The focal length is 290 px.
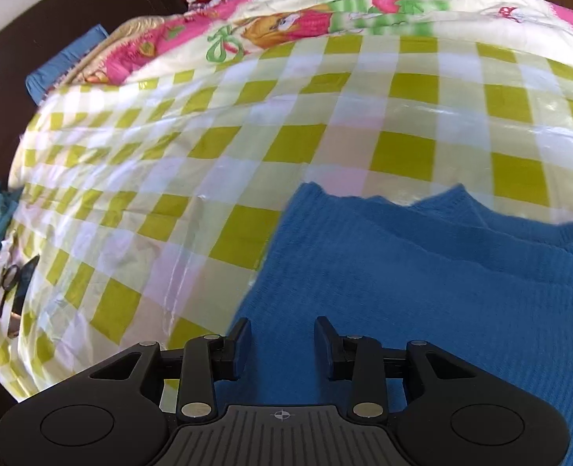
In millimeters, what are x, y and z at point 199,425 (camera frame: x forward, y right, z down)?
(50, -18, 40)

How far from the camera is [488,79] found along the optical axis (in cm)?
25.6

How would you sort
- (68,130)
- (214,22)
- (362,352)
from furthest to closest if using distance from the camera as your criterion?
(214,22), (68,130), (362,352)

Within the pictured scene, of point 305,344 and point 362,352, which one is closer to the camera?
point 362,352

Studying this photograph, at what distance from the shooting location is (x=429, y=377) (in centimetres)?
6.3

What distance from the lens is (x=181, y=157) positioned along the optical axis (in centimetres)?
35.1

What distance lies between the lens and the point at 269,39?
470 mm

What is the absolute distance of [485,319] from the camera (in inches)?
5.46

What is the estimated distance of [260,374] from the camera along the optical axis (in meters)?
0.162

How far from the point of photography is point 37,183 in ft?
1.828

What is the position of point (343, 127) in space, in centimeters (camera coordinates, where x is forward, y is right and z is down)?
(28.7, 5.9, -11.0)

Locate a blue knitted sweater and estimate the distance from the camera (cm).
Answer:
[420, 281], 16.9 cm

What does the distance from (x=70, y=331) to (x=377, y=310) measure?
0.328m

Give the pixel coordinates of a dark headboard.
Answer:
(27, 41)

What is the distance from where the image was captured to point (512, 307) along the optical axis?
5.33 inches

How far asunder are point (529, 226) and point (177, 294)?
0.970 ft

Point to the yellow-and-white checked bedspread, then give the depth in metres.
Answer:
(243, 139), 0.329 metres

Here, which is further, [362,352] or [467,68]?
[467,68]

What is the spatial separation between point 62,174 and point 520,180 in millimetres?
789

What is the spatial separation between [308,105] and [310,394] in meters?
0.304
